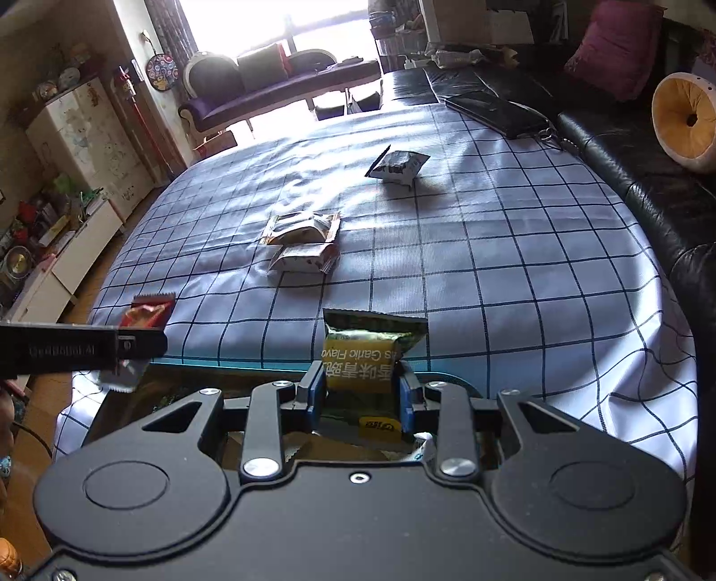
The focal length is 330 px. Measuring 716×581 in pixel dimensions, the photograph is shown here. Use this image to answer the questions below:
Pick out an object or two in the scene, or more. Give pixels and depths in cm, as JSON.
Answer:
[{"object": "black leather sofa", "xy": [627, 148], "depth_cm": 70.5}, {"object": "dark flat case", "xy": [497, 112], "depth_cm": 39.7}, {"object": "green garlic-pea packet", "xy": [367, 349], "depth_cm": 13.2}]

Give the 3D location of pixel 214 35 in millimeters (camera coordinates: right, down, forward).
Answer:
(-1373, -2390, 2188)

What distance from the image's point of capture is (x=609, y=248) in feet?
0.758

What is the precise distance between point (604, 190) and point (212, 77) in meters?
3.092

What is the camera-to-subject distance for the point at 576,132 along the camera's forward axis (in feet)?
2.852

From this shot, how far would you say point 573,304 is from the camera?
21.1 centimetres

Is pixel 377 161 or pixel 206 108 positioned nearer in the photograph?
pixel 377 161

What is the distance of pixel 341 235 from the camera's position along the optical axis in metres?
0.316

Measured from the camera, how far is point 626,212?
0.247m

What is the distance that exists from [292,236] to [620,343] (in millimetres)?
294

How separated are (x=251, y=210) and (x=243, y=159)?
173mm

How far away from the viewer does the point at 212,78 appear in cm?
226.7

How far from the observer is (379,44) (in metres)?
1.977

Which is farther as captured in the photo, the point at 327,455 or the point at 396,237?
the point at 396,237

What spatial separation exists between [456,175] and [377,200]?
91 mm

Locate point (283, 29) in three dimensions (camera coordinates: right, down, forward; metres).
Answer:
(-0.709, -2.354, 2.239)

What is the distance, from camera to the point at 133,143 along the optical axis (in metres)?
2.161

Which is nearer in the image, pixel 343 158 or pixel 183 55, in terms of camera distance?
pixel 343 158
